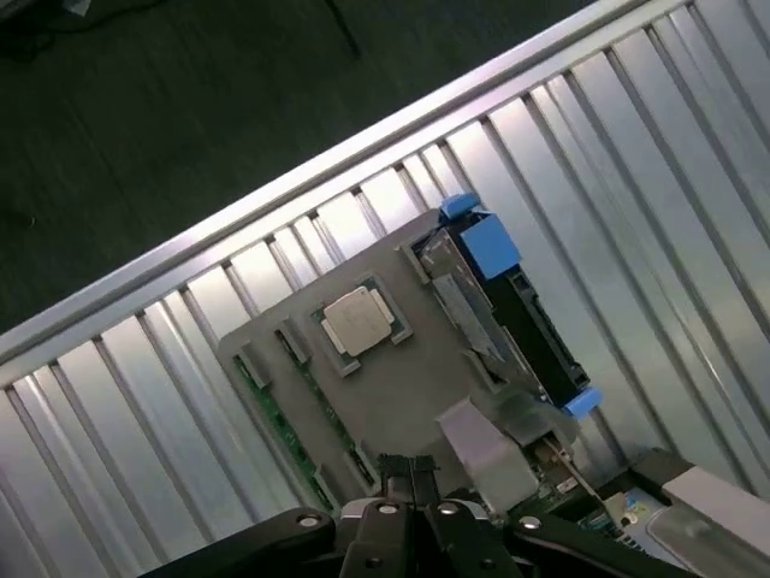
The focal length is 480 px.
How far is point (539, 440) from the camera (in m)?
0.339
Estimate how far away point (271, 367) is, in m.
0.370
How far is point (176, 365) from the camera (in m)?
0.378
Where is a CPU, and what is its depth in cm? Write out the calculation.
Position in the image: (357, 320)
Endpoints: (341, 296), (372, 346)
Apparent size = sqrt((372 - 341)^2 + (346 - 296)^2) = 59 px
True size: about 4.5 cm
Depth = focal length * true size / apparent size = 480 * 4.5 / 59 = 36.6 cm
